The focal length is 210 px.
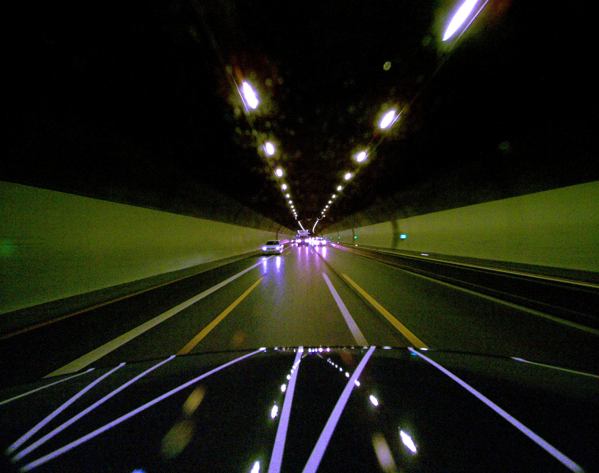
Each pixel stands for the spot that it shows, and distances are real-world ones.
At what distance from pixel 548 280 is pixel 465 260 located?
4789 millimetres

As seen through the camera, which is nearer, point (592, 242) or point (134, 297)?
point (134, 297)

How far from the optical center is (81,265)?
6.72 meters

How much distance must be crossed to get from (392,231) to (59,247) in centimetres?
2477

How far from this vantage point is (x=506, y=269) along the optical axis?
8859 mm

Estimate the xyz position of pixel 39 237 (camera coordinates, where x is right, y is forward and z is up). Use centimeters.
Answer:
(-687, 570, -2)

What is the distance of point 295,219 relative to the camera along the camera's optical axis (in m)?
61.3

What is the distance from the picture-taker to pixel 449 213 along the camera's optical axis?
1401 cm

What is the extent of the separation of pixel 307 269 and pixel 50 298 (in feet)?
29.4

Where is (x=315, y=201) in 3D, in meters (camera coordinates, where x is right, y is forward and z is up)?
(2.87, 38.61, 6.28)

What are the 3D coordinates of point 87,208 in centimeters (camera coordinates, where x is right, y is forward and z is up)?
(-666, 679, 88)

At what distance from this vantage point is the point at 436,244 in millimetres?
15657

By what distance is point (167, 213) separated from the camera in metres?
10.6

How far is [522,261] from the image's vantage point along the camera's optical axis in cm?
930

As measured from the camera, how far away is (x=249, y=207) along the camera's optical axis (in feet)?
71.2

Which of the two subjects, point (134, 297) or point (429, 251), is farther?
point (429, 251)

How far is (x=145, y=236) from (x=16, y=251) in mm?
4160

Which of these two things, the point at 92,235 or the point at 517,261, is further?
the point at 517,261

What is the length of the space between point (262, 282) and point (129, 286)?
4997mm

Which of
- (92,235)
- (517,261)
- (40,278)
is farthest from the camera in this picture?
(517,261)

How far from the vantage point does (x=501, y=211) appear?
10385mm

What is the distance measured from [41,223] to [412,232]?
21826 mm

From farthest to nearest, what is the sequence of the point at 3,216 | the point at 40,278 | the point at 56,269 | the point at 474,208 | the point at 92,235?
the point at 474,208 > the point at 92,235 > the point at 56,269 > the point at 40,278 > the point at 3,216
